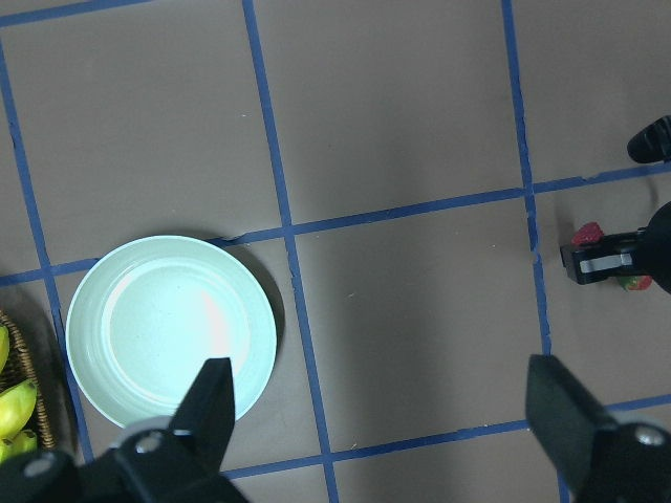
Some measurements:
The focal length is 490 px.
point (435, 366)/point (113, 463) closer to camera	point (113, 463)
distance from camera to point (435, 56) (cm)	45.0
point (381, 63) distance from lens (cm)	45.0
point (126, 254) camera range (cm)	44.2
point (414, 439) depth value (cm)	48.9
range point (414, 439) to point (435, 56) (cm)	37.0
